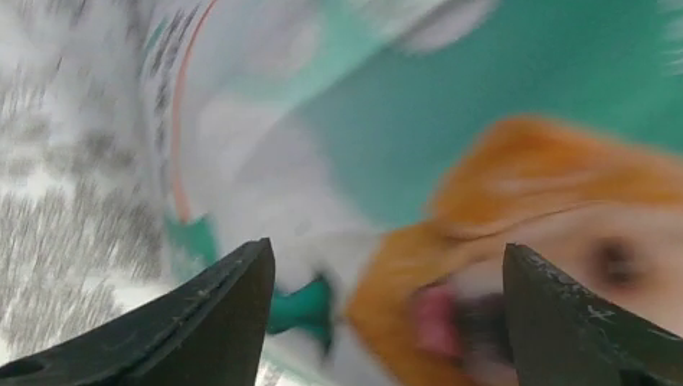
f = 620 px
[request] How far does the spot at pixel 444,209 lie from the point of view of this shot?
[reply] 0.172 m
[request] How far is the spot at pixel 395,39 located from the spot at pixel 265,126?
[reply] 0.056 m
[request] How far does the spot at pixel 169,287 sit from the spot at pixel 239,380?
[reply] 0.267 m
